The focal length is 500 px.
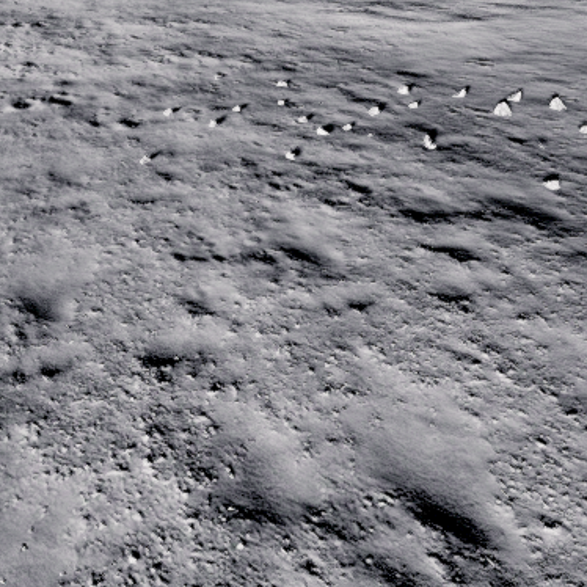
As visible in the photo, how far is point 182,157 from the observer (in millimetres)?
10805

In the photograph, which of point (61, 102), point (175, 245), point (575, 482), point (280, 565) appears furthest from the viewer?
point (61, 102)

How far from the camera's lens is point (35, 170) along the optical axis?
10479 millimetres

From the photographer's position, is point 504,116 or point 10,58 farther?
point 10,58

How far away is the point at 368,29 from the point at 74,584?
20.5 meters

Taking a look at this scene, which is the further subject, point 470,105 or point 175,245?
point 470,105

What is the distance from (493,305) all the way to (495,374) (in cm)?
123

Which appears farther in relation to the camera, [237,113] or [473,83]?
[473,83]

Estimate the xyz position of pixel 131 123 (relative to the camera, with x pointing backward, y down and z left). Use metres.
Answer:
(-12.38, -4.49, 4.29)

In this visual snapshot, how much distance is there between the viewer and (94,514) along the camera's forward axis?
5091mm

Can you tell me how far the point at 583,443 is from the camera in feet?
18.7

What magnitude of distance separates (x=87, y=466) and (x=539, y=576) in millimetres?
4246

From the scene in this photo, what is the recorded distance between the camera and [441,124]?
39.2ft

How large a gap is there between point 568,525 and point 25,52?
69.6 ft

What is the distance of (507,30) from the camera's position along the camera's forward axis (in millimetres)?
18696

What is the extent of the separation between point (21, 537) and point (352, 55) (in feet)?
53.7

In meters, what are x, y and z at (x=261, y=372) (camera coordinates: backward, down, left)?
(-6.36, 0.91, 0.42)

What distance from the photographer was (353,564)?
4.83 meters

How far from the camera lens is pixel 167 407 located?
5.98 meters

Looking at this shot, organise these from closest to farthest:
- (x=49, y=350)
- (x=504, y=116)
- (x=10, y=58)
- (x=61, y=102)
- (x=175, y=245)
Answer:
(x=49, y=350), (x=175, y=245), (x=504, y=116), (x=61, y=102), (x=10, y=58)

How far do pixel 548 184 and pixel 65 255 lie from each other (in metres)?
8.82

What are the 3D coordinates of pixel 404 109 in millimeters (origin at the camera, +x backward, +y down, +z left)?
(-12756, -4859, -2876)

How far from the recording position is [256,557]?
191 inches
